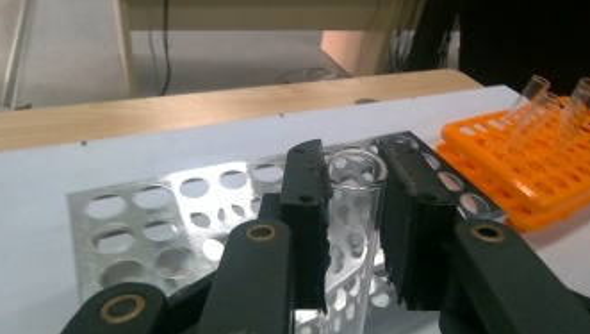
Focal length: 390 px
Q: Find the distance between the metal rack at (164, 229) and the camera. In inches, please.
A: Around 7.8 inches
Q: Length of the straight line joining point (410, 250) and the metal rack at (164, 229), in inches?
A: Around 5.9 inches
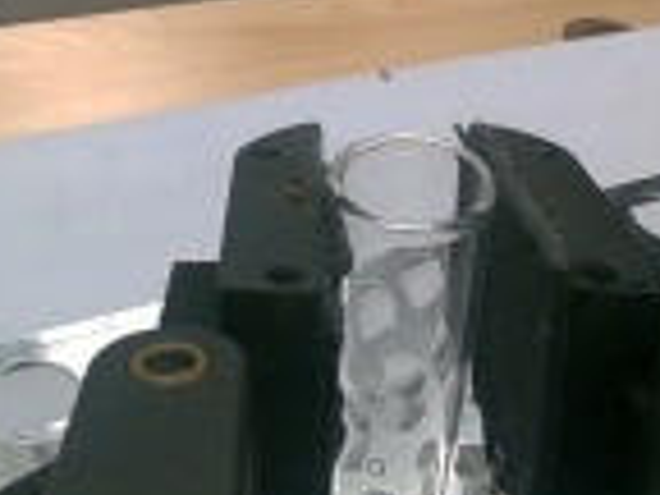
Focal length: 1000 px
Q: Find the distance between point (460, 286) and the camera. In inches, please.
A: Around 3.9 inches
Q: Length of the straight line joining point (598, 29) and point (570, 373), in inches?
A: Around 18.1 inches
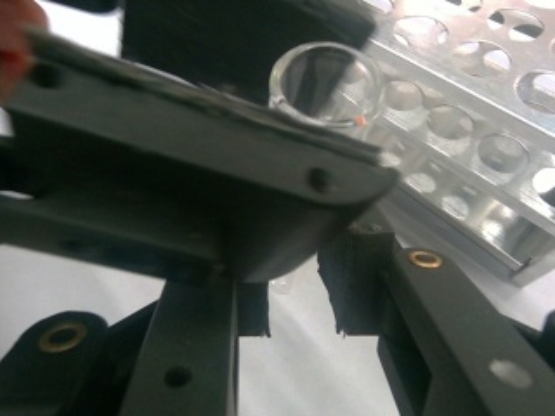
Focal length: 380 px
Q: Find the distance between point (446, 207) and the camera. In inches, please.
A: Around 6.6 inches
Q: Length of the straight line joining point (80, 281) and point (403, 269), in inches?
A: Around 5.9 inches
